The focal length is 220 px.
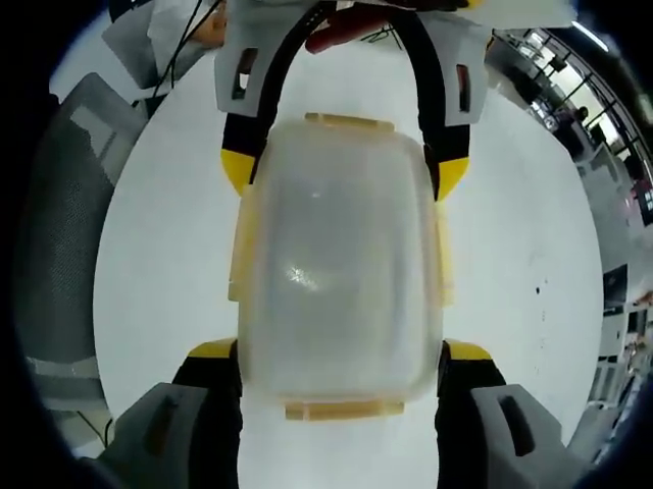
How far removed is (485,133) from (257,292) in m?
0.381

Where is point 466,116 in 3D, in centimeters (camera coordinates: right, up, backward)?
(6.3, 6.3, -7.5)

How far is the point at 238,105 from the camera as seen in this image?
72 mm

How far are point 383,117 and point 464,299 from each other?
22.1 cm

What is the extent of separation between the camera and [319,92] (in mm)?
222

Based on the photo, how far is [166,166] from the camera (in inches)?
6.96

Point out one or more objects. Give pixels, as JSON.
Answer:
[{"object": "container", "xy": [338, 264]}]

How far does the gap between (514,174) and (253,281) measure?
378 millimetres

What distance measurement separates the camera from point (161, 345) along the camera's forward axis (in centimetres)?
13.5

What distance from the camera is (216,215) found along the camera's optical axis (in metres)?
0.170

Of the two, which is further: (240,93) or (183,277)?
(183,277)

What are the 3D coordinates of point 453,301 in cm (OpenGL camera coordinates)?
(11.0, -4.9, -17.6)

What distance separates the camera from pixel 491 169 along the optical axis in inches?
9.03

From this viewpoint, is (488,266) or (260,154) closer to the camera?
(260,154)

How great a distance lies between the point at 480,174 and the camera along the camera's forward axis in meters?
0.222

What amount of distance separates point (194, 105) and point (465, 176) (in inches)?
14.48

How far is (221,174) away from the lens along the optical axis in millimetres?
180
